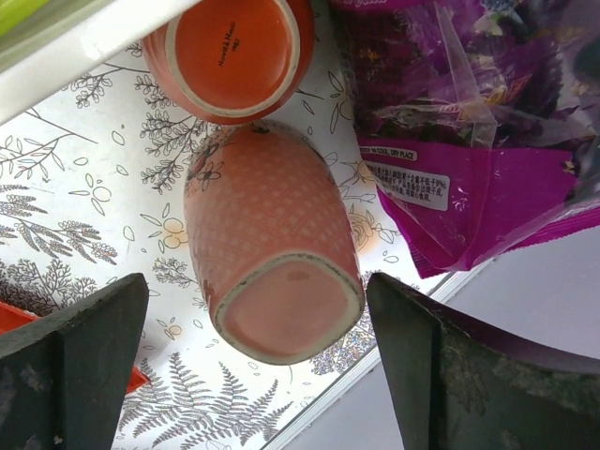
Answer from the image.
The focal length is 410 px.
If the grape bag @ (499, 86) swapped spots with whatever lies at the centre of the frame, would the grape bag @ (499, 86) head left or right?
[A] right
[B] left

B

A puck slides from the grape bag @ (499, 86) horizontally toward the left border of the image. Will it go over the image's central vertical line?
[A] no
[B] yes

B

